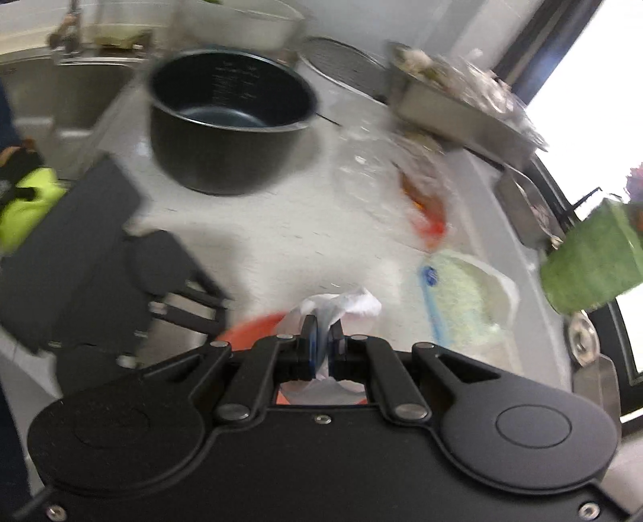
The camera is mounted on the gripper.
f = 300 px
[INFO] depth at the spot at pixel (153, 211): 28.2 centimetres
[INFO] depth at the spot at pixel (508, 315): 25.8 centimetres
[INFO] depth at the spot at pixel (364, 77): 51.0 centimetres
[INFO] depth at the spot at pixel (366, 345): 9.2 centimetres
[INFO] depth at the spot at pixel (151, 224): 27.4 centimetres
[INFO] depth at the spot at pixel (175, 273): 17.5 centimetres
